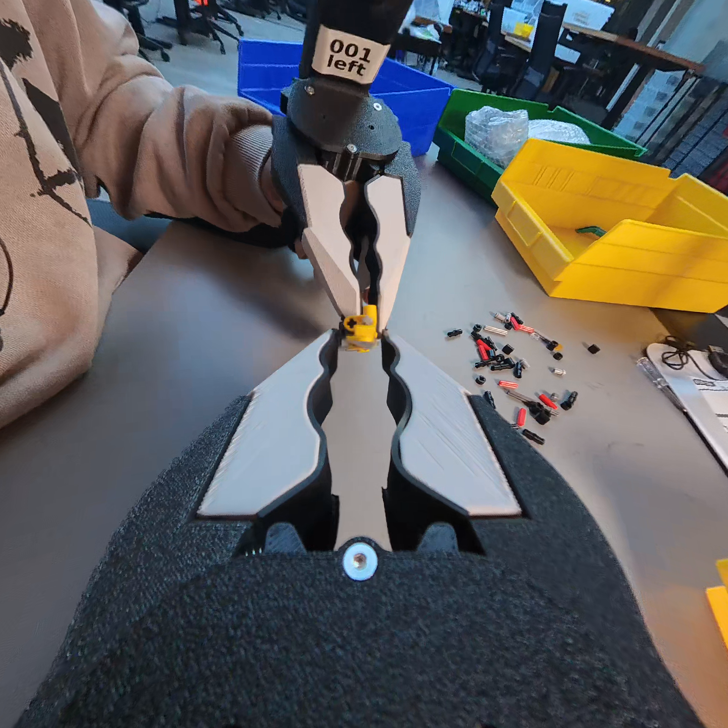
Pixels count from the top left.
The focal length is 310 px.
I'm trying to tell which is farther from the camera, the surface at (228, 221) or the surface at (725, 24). The surface at (725, 24).
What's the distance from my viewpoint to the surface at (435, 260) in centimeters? 36.6 cm.
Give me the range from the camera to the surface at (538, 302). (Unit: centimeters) 35.6 cm.
